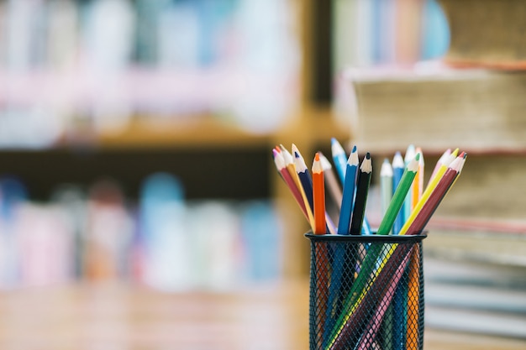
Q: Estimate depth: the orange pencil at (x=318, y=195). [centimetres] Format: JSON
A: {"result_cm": 81}
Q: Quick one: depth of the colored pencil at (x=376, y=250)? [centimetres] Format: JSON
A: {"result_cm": 82}
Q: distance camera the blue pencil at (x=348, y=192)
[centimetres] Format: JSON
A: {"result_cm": 81}
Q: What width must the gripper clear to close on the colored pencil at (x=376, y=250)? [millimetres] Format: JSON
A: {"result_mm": 8}
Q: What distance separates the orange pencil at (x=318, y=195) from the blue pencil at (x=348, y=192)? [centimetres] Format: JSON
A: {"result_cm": 2}
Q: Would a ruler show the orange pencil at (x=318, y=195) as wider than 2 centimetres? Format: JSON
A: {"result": false}
